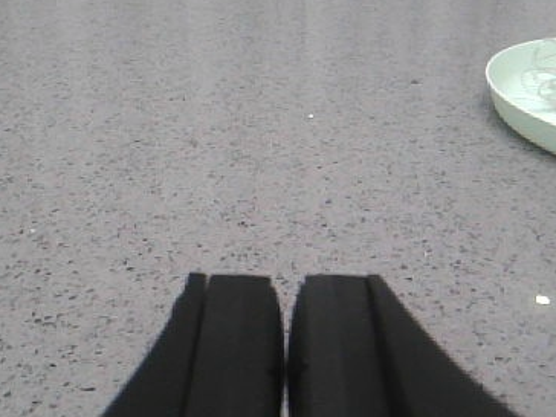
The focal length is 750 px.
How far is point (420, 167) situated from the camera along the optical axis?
354 millimetres

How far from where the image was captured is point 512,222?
1.017ft

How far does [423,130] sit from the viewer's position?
392mm

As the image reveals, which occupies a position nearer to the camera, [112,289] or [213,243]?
[112,289]

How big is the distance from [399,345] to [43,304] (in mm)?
193

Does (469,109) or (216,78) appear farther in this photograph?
(216,78)

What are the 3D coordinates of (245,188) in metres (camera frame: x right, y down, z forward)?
(-0.015, -0.009, 0.334)

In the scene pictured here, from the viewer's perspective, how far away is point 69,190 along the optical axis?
0.331 meters

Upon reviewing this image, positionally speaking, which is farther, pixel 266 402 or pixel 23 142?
pixel 23 142

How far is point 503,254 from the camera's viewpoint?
0.949ft

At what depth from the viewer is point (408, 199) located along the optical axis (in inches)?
12.83

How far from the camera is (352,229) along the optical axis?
0.304m

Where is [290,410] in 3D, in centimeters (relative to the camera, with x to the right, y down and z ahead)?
(0.2, 2.4, 9.0)

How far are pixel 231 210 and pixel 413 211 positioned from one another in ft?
0.252

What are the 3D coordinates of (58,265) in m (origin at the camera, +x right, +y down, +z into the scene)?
(-0.081, 0.021, 0.280)

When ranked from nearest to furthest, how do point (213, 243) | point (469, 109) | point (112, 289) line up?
point (112, 289)
point (213, 243)
point (469, 109)

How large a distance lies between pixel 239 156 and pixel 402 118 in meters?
0.101

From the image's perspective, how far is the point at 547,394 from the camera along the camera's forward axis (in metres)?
0.224

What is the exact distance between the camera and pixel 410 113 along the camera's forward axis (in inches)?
16.25

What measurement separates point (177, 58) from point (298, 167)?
17.9 cm

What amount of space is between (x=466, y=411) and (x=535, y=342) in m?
0.180

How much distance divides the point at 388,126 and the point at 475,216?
0.098 metres

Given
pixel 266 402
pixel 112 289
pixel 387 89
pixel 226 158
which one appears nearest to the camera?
pixel 266 402
